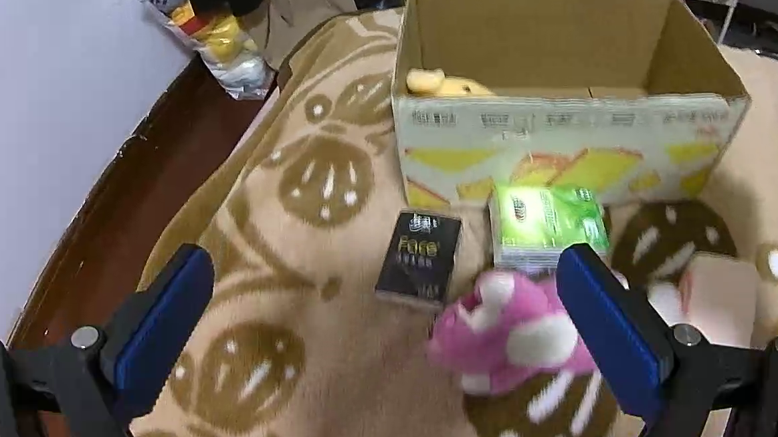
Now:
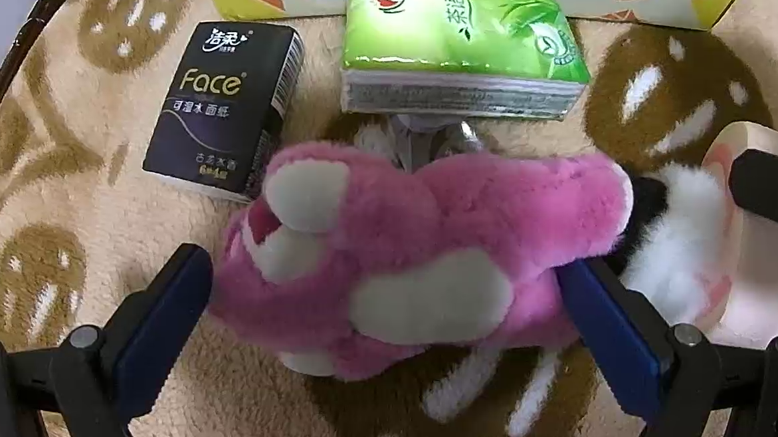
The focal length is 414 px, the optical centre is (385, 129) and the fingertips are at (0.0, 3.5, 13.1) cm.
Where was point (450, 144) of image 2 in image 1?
[549, 275]
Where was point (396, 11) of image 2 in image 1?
[522, 219]
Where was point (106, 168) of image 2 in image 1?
[319, 289]
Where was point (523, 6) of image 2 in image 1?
[580, 210]
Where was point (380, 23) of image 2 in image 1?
[515, 225]
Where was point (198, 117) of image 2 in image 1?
[412, 264]
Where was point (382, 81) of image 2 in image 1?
[515, 251]
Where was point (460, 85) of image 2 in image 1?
[550, 252]
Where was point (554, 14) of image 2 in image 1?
[595, 212]
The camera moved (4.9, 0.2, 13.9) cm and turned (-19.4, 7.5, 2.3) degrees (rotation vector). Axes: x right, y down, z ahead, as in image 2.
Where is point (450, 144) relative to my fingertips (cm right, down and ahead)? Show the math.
Match in image 1: (549, 275)
Lens distortion: too large to triangulate
Depth ≈ 14.1 cm
Right of the camera = (x - centre x) * depth / focal length = (450 - 385) * 14.1 / 414 = 2.2 cm
Down from the camera = (y - centre y) * depth / focal length = (144 - 129) * 14.1 / 414 = 0.5 cm
Offset = (right, down, depth) - fingertips = (2.2, 0.5, 14.1) - (0.0, 3.5, 13.1) = (2.2, -3.0, 1.0) cm
Would the fingertips close on that exact spot? no
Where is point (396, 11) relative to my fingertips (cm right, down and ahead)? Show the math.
Match in image 1: (522, 219)
Lens distortion: too large to triangulate
Depth ≈ 11.5 cm
Right of the camera = (x - centre x) * depth / focal length = (396 - 385) * 11.5 / 414 = 0.3 cm
Down from the camera = (y - centre y) * depth / focal length = (11 - 129) * 11.5 / 414 = -3.3 cm
Offset = (right, down, depth) - fingertips = (0.3, -3.3, 11.5) - (0.0, 3.5, 13.1) = (0.3, -6.8, -1.6) cm
Would the fingertips close on that exact spot? no
